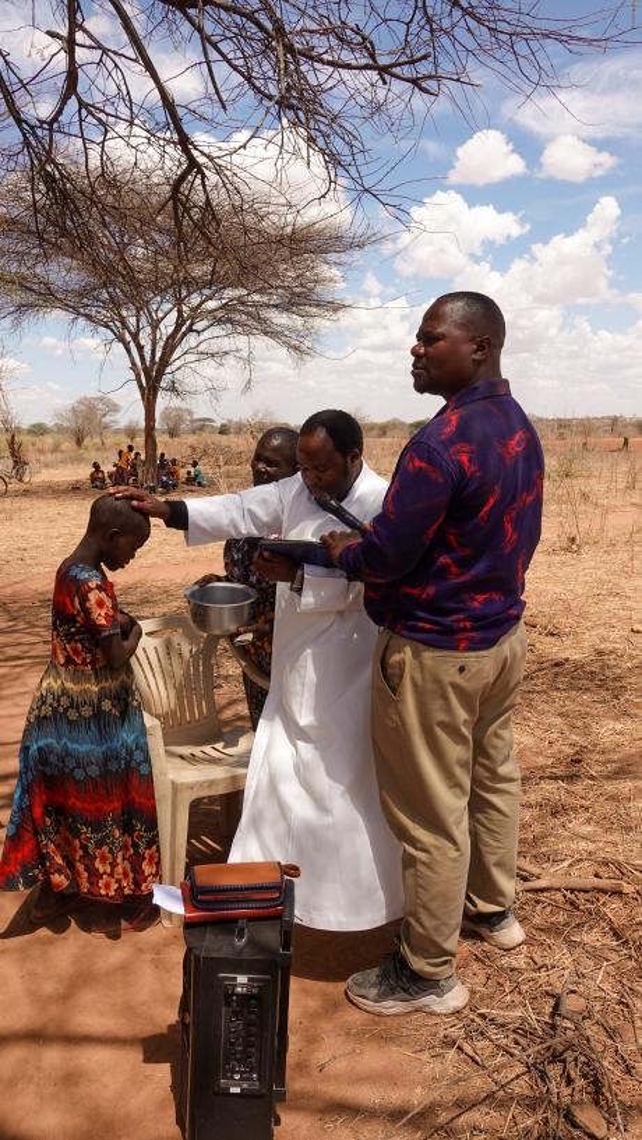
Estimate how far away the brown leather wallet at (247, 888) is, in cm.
195.3
